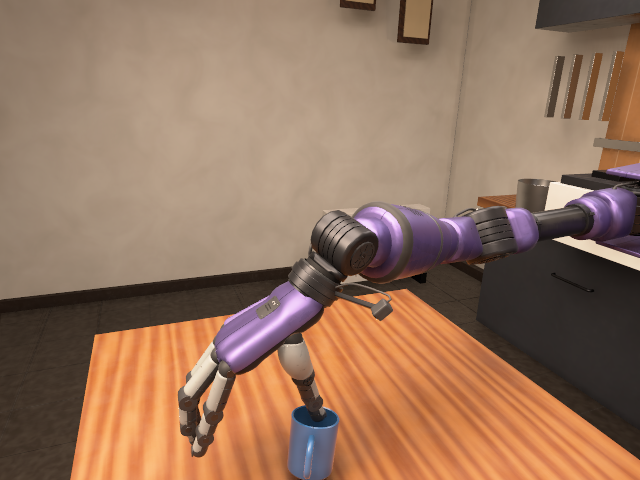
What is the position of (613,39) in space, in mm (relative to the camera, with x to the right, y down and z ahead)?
(1821, -1244, 2722)

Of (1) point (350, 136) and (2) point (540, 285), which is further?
(1) point (350, 136)

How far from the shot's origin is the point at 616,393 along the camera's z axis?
2.277 metres

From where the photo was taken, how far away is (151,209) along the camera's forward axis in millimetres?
3356

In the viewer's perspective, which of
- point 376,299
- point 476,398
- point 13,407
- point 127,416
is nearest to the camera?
point 127,416

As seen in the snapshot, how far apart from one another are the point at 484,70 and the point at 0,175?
12.382 ft

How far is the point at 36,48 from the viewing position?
2801mm

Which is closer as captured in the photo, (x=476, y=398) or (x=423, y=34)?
(x=476, y=398)

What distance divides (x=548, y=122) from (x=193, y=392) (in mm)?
3329

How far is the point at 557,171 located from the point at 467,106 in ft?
3.753

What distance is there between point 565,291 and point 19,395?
118.94 inches

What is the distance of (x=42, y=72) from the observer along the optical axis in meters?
2.850

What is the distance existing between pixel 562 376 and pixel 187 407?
2.558 m

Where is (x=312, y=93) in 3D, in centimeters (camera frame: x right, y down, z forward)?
(-6.1, -118.4, 354.6)

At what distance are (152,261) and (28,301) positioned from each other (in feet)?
2.871

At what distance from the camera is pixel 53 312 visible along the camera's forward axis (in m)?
3.141

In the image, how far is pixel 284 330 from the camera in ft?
2.162

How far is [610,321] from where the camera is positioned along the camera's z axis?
7.457ft

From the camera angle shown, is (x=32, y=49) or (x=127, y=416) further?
(x=32, y=49)

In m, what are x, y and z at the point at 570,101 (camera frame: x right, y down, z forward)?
(1.463, -0.809, 2.561)

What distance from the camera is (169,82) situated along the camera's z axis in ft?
10.302

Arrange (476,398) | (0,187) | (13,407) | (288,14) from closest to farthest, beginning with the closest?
(476,398)
(13,407)
(0,187)
(288,14)

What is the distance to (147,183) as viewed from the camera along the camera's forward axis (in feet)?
10.792
